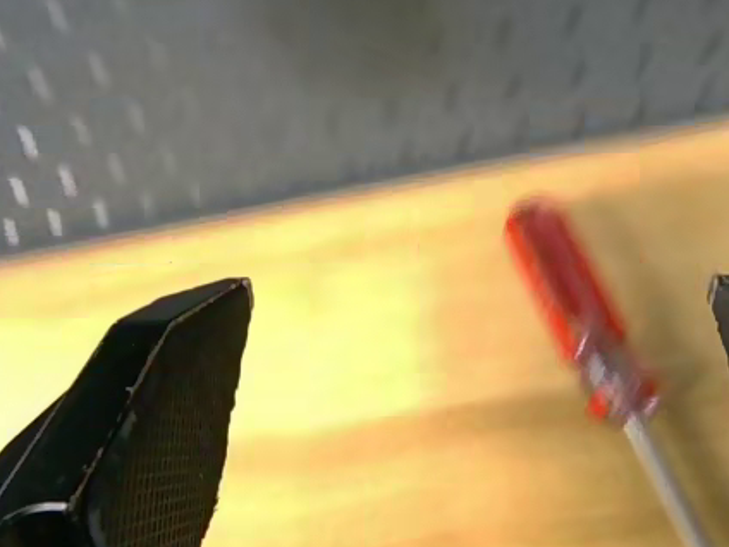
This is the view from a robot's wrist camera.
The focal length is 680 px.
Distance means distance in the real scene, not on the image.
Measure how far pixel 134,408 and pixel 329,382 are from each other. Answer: I get 18.3 cm.
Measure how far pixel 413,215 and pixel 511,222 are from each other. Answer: I get 4.3 cm.
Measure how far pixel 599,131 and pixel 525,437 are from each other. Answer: I get 14.0 cm.
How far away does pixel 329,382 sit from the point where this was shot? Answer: Roughly 24.8 cm from the viewpoint.
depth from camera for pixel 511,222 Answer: About 25.5 cm.
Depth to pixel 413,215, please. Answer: 27.8 cm from the camera.
